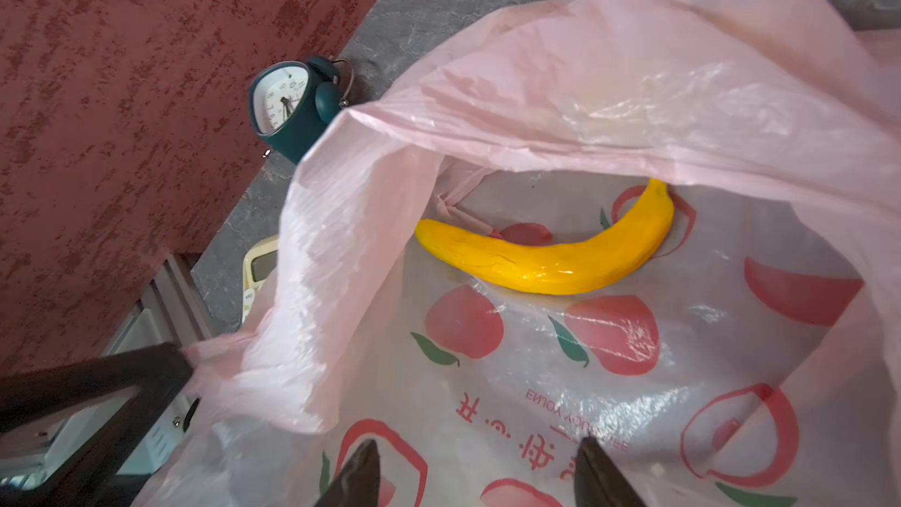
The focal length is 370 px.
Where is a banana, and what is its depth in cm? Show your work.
Location: (549, 264)
Opposite edges: (452, 265), (671, 226)
Span in the image = √((671 - 452)² + (265 - 226)²) = 222 px
True span ≈ 14.4 cm
Depth = focal length · true span / span in the image = 370 · 14.4 / 222 = 24.0 cm
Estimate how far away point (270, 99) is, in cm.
37.9
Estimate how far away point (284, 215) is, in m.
0.132
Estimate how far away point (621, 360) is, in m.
0.230
